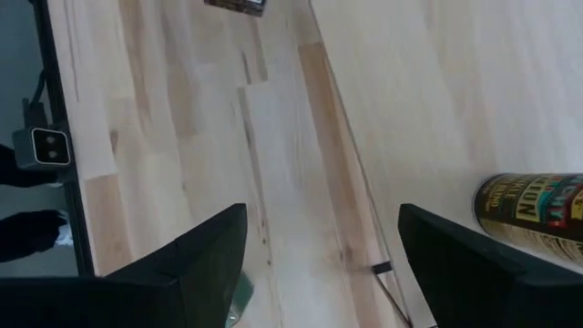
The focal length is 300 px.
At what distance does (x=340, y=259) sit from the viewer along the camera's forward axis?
36.0 centimetres

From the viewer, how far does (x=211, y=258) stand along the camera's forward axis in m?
0.072

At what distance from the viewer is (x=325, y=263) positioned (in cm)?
36.1

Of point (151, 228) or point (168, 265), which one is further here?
point (151, 228)

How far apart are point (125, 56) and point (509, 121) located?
43.5 cm

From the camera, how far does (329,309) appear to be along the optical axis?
358mm

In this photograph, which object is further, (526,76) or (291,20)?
(291,20)

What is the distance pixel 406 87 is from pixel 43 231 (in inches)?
48.70

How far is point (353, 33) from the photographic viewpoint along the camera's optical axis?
22.2cm

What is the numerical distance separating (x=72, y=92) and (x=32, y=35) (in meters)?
0.099

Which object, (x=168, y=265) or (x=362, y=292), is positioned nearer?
(x=168, y=265)

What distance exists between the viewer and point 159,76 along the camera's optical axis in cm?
38.4

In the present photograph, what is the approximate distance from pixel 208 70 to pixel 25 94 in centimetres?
23.5

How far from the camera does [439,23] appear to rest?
218 mm

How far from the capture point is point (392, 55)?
0.720 ft

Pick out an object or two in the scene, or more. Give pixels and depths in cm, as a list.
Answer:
- yellow-labelled jar (534,209): 15.2 cm

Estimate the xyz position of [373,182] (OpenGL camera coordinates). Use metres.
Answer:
(0.057, -0.012, -0.217)

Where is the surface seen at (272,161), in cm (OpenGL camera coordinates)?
(-3.0, 0.5, -37.0)
